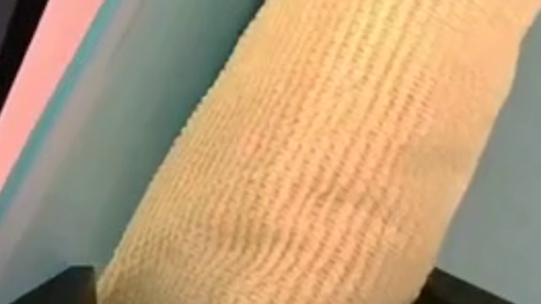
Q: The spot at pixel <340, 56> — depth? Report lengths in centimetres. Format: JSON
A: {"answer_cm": 10.8}
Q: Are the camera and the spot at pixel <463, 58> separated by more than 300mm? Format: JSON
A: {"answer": false}
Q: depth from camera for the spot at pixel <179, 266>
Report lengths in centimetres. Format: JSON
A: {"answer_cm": 10.6}
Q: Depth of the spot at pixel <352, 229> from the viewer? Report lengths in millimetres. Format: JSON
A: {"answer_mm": 103}
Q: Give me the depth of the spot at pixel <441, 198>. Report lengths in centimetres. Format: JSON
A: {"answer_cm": 11.1}
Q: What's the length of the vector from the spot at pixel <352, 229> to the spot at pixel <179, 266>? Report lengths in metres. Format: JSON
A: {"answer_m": 0.028}
